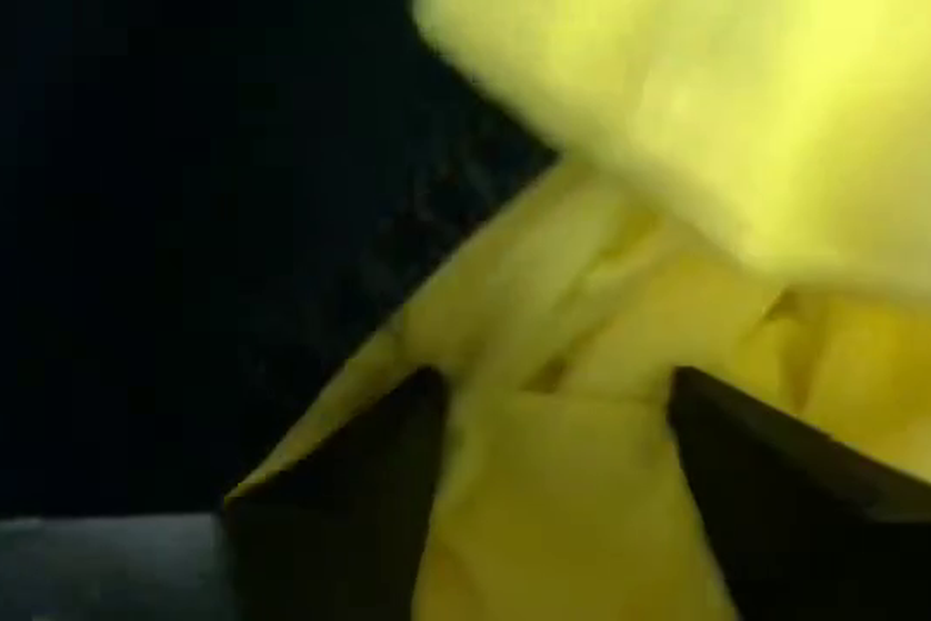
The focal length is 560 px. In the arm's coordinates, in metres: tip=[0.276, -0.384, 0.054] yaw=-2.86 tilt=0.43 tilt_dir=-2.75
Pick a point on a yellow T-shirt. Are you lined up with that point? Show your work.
Yellow T-shirt: at (704, 259)
Spot straight below the gripper: (564, 406)
Gap right in the picture ≈ 0.020 m
Gap up in the picture ≈ 0.030 m
Picture right, in the arm's axes = (cos(yaw), sin(yaw)) = (cos(-2.86), sin(-2.86)) = (-0.961, -0.278)
Picture up, in the arm's axes = (-sin(yaw), cos(yaw)) = (0.278, -0.961)
Move = gap right × picture right + gap up × picture up = 0.020 × (-0.961, -0.278) + 0.030 × (0.278, -0.961) = (-0.011, -0.034) m
Target = tip + move = (0.276, -0.384) + (-0.011, -0.034) = (0.265, -0.418) m
Length of the move = √((-0.011)² + (-0.034)²) = 0.036 m
Lined up (within 0.02 m)? 0.036 ≥ 0.02, so no
